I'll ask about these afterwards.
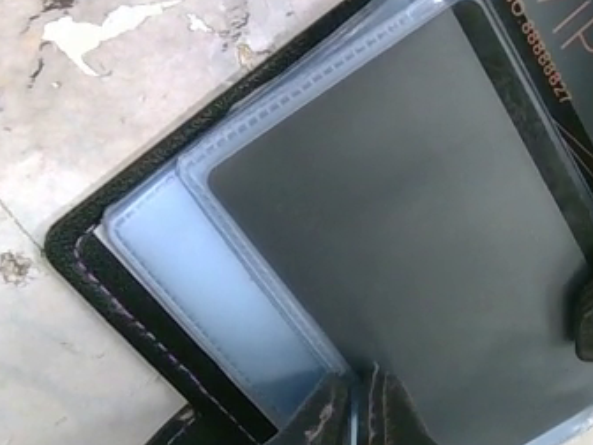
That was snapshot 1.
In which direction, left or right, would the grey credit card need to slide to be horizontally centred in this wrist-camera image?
Left

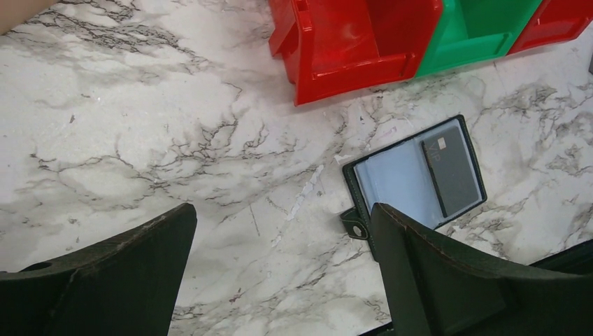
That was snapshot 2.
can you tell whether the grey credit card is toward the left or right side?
Right

